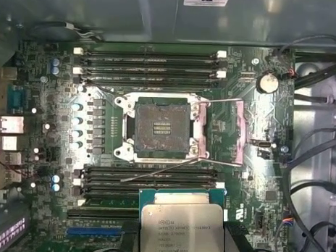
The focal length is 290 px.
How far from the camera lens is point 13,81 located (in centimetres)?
29.9

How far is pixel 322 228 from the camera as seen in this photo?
1.103 feet

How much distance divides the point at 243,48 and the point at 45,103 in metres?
0.225

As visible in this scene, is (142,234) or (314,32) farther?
(314,32)

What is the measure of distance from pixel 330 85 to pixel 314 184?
117 mm

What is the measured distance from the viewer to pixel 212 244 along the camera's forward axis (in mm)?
146

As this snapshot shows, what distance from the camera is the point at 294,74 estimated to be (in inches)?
11.64

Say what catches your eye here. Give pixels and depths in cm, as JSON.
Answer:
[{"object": "cpu", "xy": [182, 243], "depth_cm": 14.5}, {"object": "open socket", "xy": [160, 129], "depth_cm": 31.1}]

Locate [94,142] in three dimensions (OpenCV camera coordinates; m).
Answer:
(-0.080, 0.018, 0.310)

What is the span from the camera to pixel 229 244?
13.4 cm

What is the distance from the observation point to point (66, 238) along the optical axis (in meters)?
0.297

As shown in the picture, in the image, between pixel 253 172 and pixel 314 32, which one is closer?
pixel 314 32

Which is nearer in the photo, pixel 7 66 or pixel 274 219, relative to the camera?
pixel 7 66

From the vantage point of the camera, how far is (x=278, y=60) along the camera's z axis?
0.312 m

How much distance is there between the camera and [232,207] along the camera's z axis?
1.044ft

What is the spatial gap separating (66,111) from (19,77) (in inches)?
2.34

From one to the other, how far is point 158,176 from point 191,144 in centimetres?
5.0

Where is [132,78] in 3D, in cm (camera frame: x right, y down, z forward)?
(-3.8, -5.1, 31.0)
